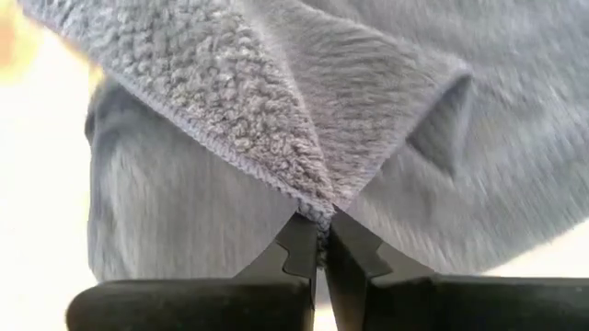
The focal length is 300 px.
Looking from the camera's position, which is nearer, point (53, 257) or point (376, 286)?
point (376, 286)

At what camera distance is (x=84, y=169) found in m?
0.193

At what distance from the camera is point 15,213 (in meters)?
0.185

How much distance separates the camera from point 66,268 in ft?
0.590

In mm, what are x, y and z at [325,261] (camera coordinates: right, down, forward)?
(10, 29, 91)

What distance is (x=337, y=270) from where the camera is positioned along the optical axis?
7.9 centimetres

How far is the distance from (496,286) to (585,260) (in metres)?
0.225

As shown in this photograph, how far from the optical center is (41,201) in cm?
18.7

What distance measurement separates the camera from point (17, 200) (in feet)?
0.612

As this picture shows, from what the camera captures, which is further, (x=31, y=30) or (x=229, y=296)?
(x=31, y=30)

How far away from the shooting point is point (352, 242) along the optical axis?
0.073 metres

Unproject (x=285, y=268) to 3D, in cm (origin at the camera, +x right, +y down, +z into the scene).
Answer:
(-0.2, 2.1, 6.0)

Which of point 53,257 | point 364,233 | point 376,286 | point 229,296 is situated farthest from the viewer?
point 53,257

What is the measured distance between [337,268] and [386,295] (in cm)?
2.9

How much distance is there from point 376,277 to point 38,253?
0.705 ft

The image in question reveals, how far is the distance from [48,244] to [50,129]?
75mm

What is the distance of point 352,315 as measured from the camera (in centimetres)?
6.8

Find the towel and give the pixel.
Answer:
[303, 139]
